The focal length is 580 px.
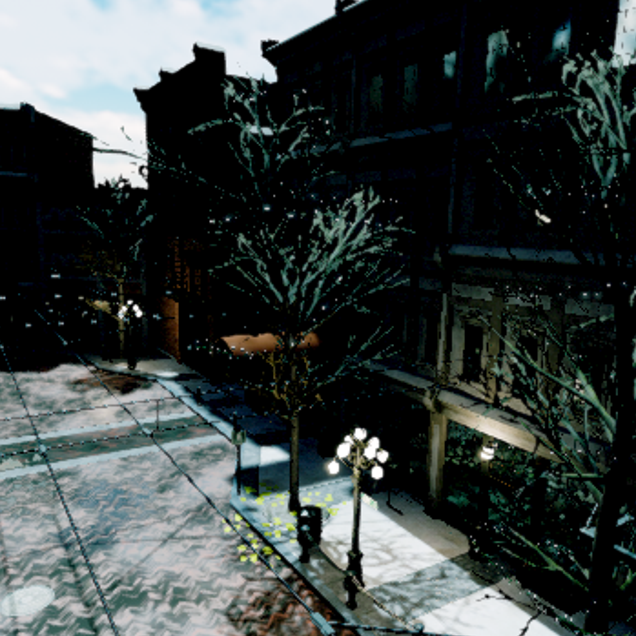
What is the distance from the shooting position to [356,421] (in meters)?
19.6

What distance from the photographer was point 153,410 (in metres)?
25.0

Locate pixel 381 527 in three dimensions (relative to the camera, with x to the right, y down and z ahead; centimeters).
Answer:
(172, 565, 1526)

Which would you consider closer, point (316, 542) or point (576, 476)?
point (576, 476)

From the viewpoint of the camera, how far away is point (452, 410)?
1485 centimetres

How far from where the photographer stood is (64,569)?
13407 mm

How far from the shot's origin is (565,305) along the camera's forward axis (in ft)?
39.4

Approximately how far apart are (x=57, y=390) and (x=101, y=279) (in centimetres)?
1087

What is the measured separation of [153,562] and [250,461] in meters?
5.99

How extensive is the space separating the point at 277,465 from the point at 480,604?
28.3 ft

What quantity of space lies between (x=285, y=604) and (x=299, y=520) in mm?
2504

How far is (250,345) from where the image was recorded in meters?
18.6

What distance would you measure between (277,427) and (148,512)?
7.53m

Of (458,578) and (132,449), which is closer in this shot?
(458,578)

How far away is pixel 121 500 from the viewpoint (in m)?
16.9

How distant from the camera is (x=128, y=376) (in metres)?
30.5

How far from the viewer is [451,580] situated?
12.9 metres

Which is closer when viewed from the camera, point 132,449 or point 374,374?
point 374,374

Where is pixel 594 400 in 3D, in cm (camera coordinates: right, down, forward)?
(371, 113, 764)

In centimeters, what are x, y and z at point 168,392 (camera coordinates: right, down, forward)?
(-704, 367, 2777)

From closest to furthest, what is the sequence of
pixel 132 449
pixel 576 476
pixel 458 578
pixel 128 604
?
1. pixel 576 476
2. pixel 128 604
3. pixel 458 578
4. pixel 132 449

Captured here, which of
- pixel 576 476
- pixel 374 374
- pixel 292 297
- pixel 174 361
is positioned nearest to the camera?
pixel 576 476

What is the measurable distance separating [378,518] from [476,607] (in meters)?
4.17
